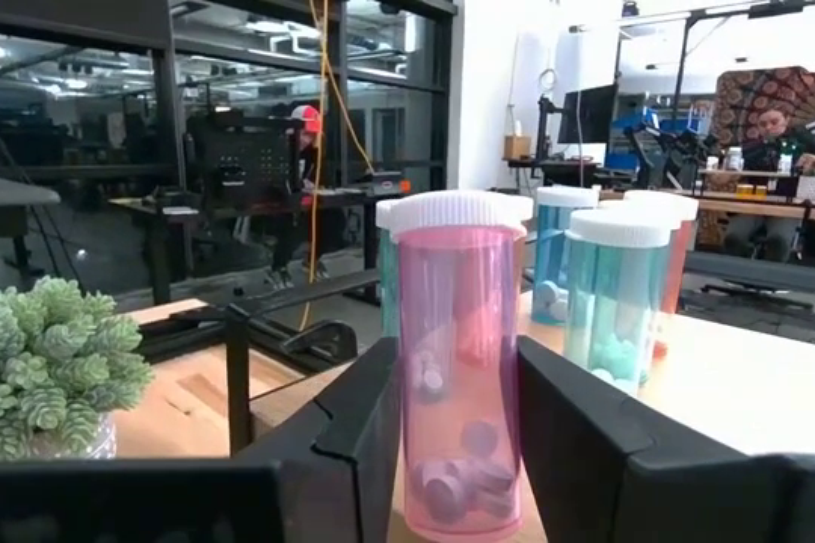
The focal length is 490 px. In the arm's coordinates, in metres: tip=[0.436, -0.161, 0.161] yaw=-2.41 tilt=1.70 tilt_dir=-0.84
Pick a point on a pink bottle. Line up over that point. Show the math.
Pink bottle: pixel (456, 400)
Where the gripper would land: (457, 502)
Offset right in the picture ~ -0.003 m
Offset up in the picture ~ -0.019 m (measured in the arm's xy plane; from this camera angle, the point appears above the landing spot)
Picture right, in the arm's axes = (cos(yaw), sin(yaw)) = (cos(-2.41), sin(-2.41)) = (-0.744, -0.668)
Picture up, in the arm's axes = (-sin(yaw), cos(yaw)) = (0.668, -0.744)
Move = offset right * picture right + offset up * picture up = -0.003 * (-0.744, -0.668) + (-0.019) * (0.668, -0.744) = (-0.010, 0.016) m
New position = tip + move = (0.436, -0.161) + (-0.010, 0.016) = (0.426, -0.145) m
Distance to move = sqrt((-0.010)**2 + 0.016**2) = 0.019 m
Lined up already (within 0.02 m)? 0.019 < 0.02, so yes
